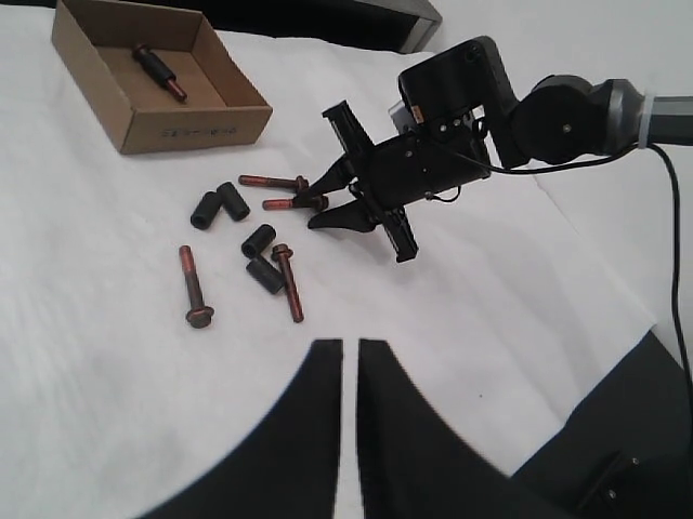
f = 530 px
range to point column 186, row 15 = 56.1 cm
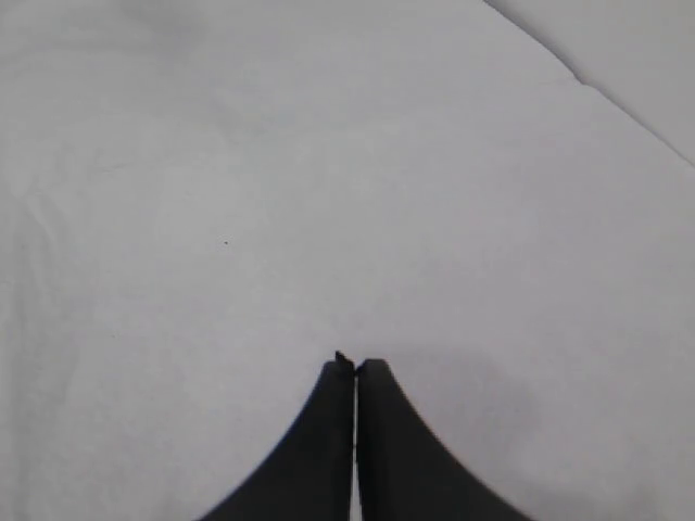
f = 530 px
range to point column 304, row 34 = 44.9 cm
